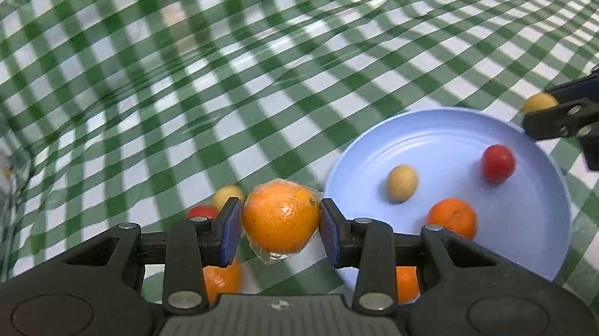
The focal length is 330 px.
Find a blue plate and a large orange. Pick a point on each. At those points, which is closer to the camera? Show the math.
Blue plate: pixel (553, 185), depth ≈ 19.2 cm
Large orange: pixel (281, 215), depth ≈ 14.6 cm
Comparison: 14.6 < 19.2
Closer: large orange
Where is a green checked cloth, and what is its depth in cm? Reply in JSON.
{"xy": [248, 32], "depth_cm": 53.9}
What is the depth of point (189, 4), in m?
0.48
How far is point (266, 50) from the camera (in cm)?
47.7
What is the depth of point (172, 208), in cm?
30.6
